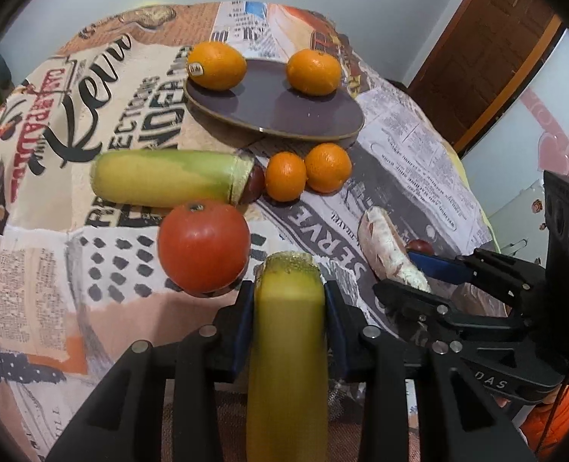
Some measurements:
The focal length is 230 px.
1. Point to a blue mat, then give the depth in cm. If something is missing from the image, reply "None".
None
2. Taking depth into account, what's the distance between the point at (x=471, y=309) and the point at (x=341, y=227) in cm?
~16.7cm.
3. From the camera, how far is the point at (x=411, y=202) in cm?
~20.6cm.
4. Give the pixel coordinates of a red tomato. If something is missing from the image, reply "None".
(x=203, y=245)
